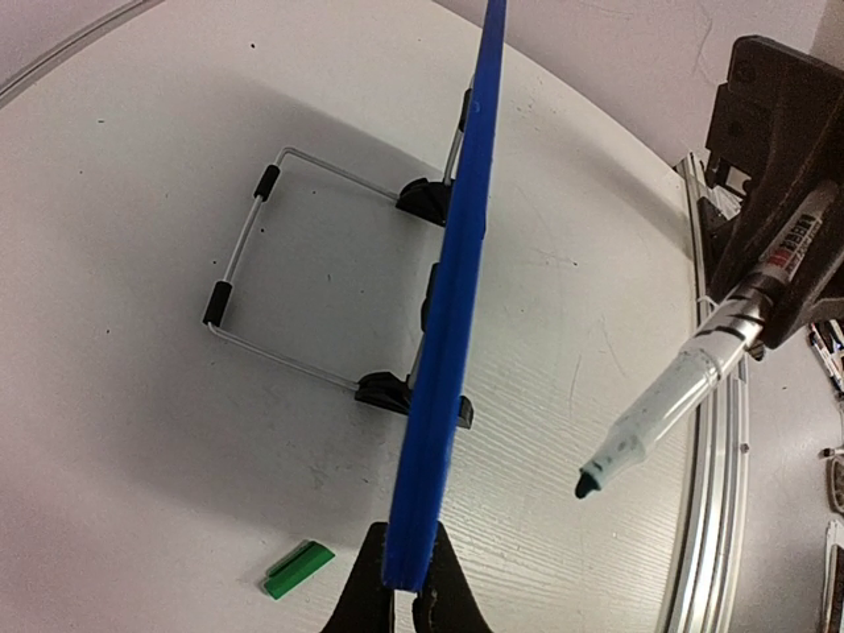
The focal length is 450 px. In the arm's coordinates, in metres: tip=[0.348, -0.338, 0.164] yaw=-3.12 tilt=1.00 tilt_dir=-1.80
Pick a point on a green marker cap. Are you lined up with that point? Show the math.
Green marker cap: pixel (297, 567)
Spot straight below the gripper: (306, 533)
Offset right in the image: about -0.005 m
Offset up in the image: about -0.020 m
Image right, in the arm's axes = (cos(yaw), sin(yaw)) = (cos(-3.12), sin(-3.12)) = (-1.000, -0.022)
Image up, in the arm's axes = (-sin(yaw), cos(yaw)) = (0.022, -1.000)
Move = offset right * image right + offset up * image up = -0.005 * (-1.000, -0.022) + (-0.020) * (0.022, -1.000) = (0.005, 0.020) m
Goal = tip + move = (0.348, -0.338) + (0.005, 0.020) = (0.353, -0.318) m
Distance to move = sqrt(0.005^2 + 0.020^2) = 0.021 m
Lined up (within 0.02 m)? 0.021 >= 0.02, so no
